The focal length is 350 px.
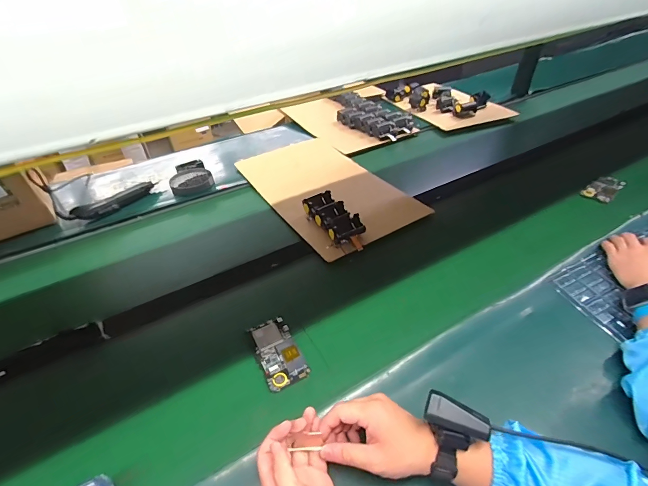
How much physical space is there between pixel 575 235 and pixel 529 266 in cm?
15.1

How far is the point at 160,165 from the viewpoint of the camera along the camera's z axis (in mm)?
1092

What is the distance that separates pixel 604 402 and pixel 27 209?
1.153 m

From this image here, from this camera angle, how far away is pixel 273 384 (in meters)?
0.514

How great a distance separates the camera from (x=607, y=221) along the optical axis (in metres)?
0.832

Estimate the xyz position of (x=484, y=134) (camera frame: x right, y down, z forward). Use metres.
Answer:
(0.538, -0.363, 1.178)

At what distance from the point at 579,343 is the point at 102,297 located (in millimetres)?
1001

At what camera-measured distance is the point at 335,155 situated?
1038 millimetres

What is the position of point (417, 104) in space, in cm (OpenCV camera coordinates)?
(35.0, -52.1, 133.3)

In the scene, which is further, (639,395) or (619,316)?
(619,316)

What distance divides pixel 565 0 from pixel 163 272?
1.008 m

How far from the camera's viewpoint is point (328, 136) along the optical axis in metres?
1.180

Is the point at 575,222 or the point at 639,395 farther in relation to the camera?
the point at 575,222

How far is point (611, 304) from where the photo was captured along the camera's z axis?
588 mm

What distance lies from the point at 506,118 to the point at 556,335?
90.8cm

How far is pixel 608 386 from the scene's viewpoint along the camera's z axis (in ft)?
1.639

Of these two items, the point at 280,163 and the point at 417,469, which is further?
the point at 280,163

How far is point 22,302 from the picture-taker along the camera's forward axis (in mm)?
779

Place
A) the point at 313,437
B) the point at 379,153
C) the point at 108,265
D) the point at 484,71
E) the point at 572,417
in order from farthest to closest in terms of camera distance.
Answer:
the point at 484,71, the point at 379,153, the point at 108,265, the point at 572,417, the point at 313,437

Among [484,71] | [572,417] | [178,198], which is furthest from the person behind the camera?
[484,71]

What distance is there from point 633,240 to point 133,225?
1.070 m

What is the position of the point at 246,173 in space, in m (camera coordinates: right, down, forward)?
(-0.218, -0.195, 1.001)

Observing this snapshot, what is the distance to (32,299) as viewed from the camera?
2.587 feet
